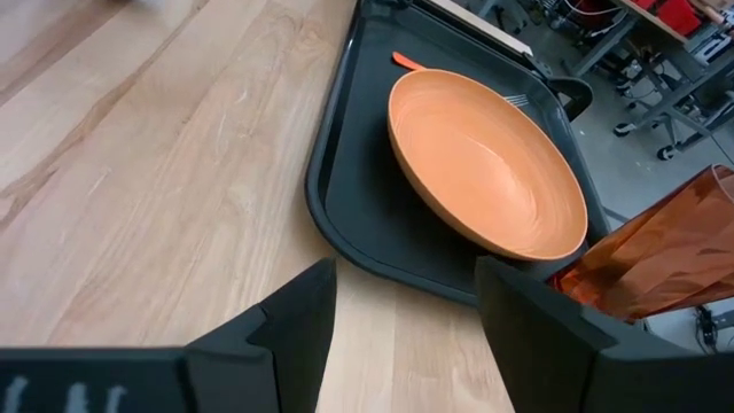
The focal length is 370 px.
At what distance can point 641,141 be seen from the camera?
3.440 m

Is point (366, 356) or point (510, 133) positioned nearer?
point (366, 356)

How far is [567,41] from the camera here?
366.6 cm

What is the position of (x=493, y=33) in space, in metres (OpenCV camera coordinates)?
(0.227, -0.317, 0.666)

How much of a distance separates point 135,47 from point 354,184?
204 millimetres

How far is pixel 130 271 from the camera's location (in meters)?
0.203

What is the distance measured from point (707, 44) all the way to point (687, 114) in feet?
2.026

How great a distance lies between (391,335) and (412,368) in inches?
0.98

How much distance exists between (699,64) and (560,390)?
156.06 inches

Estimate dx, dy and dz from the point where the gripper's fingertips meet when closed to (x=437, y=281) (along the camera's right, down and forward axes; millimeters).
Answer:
(44, 39, 184)

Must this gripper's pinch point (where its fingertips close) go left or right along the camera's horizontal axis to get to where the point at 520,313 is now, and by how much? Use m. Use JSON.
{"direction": "right", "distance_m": 0.022}

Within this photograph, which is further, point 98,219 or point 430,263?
point 430,263

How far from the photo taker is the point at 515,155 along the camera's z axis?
44.3cm

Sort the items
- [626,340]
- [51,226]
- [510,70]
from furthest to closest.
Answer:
1. [510,70]
2. [51,226]
3. [626,340]

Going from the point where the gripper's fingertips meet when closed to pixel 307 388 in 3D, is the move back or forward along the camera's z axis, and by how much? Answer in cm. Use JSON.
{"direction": "back", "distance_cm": 3.3}

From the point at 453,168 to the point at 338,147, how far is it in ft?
0.418

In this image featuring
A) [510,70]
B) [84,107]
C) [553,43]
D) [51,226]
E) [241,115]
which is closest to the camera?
[51,226]

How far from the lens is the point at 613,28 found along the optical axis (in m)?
3.131

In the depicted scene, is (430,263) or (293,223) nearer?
(293,223)

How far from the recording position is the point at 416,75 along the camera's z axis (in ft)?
1.314

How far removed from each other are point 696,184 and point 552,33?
4243 millimetres

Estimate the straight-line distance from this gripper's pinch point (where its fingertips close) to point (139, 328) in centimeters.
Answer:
15.8

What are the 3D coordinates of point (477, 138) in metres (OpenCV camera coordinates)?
(0.130, -0.084, 0.438)

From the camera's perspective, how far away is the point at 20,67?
240 mm

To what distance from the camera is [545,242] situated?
357 millimetres

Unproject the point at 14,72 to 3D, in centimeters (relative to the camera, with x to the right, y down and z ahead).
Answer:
(-22.7, -8.7, 23.6)

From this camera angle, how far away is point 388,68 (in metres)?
0.442
